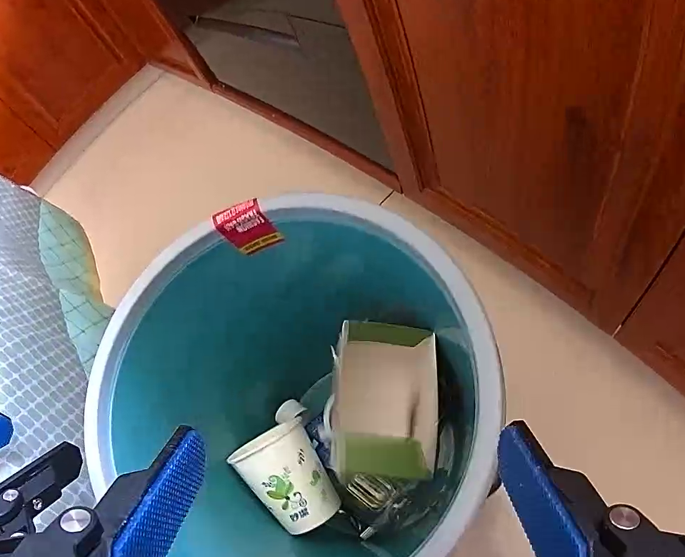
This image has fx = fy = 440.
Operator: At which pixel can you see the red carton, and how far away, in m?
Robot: Can't see any red carton
Operator: How far does the camera sit from the point at x=51, y=392? Roughly is fine.
Robot: 0.26 m
